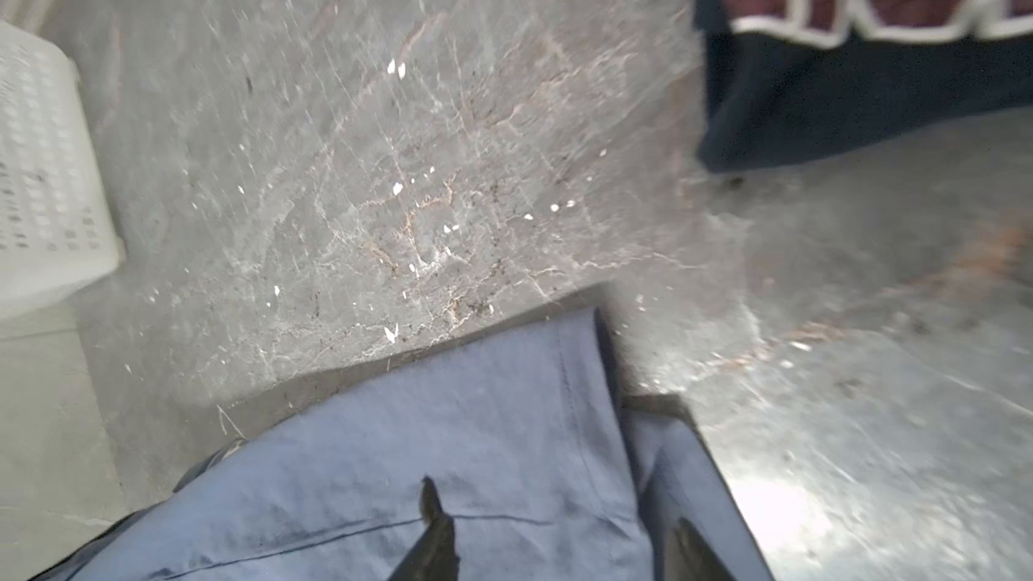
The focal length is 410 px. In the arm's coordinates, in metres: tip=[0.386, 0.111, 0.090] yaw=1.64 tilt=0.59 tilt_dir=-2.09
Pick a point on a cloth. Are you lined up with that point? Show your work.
Cloth: at (234, 577)
Going straight down, the gripper lands at: (657, 407)
Offset right in the picture ≈ -0.243 m
Offset up in the picture ≈ -0.130 m
Picture right, in the arm's axes = (cos(yaw), sin(yaw)) = (cos(1.64), sin(1.64)) = (-0.069, 0.998)
Picture up, in the arm's axes = (-sin(yaw), cos(yaw)) = (-0.998, -0.069)
Move = offset right × picture right + offset up × picture up = -0.243 × (-0.069, 0.998) + (-0.130) × (-0.998, -0.069) = (0.147, -0.234) m
Target = tip + move = (0.386, 0.111) + (0.147, -0.234) = (0.533, -0.123) m
Distance to move = √(0.147² + (-0.234)²) = 0.276 m
Lined up (within 0.02 m)? 0.276 ≥ 0.02, so no
